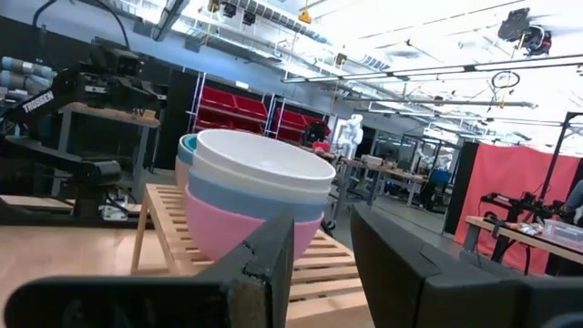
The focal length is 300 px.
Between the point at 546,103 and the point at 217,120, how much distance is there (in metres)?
5.118

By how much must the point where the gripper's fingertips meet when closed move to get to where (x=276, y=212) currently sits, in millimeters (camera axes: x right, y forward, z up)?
(-25, 150, -23)

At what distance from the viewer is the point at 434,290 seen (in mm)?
54

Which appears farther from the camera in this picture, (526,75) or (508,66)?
(526,75)

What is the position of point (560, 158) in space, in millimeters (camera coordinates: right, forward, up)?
(3313, 3601, 96)

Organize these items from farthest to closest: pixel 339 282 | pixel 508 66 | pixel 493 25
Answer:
1. pixel 493 25
2. pixel 508 66
3. pixel 339 282

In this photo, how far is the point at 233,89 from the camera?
4682 mm

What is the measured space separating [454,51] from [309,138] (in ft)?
8.336

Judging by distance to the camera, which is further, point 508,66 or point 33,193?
point 508,66

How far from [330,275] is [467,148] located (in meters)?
5.156

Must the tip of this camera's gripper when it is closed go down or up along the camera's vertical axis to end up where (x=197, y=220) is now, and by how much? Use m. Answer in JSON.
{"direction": "down", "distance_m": 0.032}

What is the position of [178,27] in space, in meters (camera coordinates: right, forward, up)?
(-1.944, 4.926, 2.330)

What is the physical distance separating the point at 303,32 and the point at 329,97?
1.518 m

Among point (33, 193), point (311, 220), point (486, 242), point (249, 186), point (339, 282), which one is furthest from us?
point (486, 242)

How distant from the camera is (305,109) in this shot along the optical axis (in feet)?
17.947

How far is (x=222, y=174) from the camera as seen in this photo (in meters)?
0.252

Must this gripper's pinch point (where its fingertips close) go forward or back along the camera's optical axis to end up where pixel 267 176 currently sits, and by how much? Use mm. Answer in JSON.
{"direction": "forward", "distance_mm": 140}

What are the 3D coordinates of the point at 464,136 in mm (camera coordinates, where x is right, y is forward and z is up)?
(3389, 5791, 588)

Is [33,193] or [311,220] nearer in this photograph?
[311,220]

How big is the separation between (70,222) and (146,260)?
0.706 ft

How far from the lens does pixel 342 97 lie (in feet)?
19.040

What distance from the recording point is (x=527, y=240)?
1968 millimetres

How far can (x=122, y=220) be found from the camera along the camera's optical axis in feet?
2.277

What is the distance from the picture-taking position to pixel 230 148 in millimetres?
325

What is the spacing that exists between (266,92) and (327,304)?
16.401 ft

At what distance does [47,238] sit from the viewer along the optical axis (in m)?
0.576

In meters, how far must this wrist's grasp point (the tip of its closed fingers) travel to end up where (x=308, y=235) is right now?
0.191
